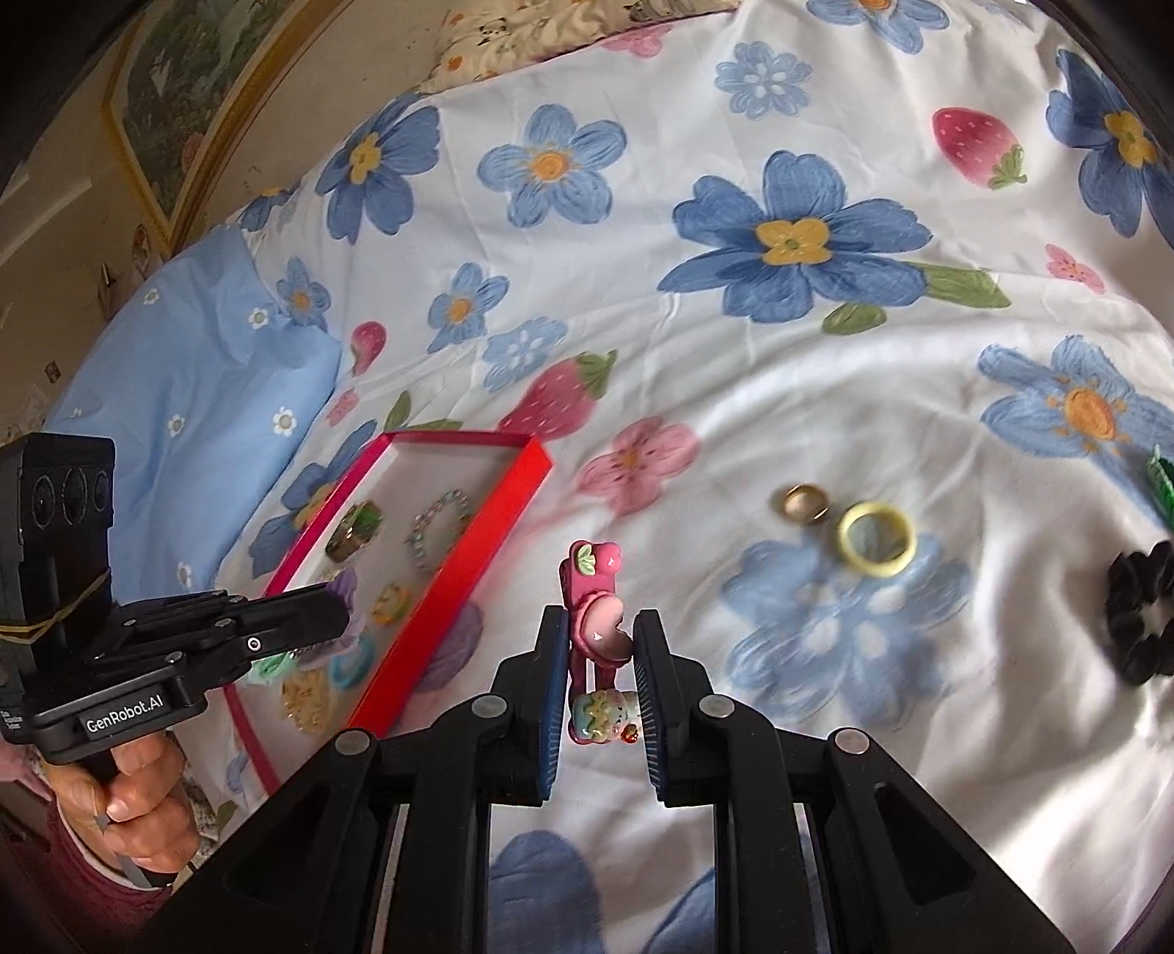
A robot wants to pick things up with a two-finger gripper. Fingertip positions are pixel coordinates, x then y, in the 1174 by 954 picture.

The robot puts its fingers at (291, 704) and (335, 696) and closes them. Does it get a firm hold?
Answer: Yes

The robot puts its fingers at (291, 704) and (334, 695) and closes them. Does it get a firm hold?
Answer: Yes

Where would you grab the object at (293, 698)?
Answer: [[291, 726], [332, 682]]

